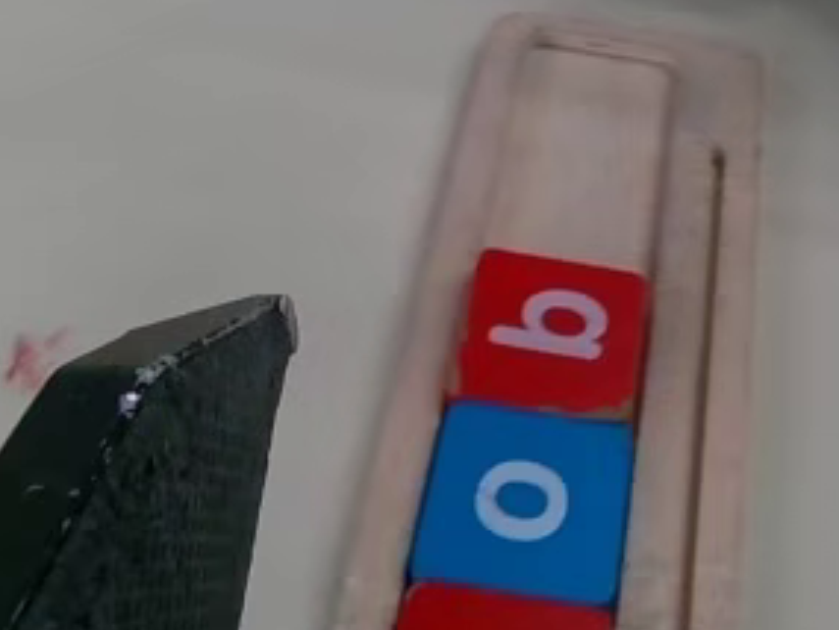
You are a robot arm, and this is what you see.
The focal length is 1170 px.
Q: Is it a mistake to think the blue tile at (531, 490) is larger in real life than the long pale wooden tray at (602, 142)?
A. yes
B. no
A: A
Q: Which would need the smaller protective sleeve, the long pale wooden tray at (602, 142) or the blue tile at (531, 490)?
A. the blue tile
B. the long pale wooden tray
A: A
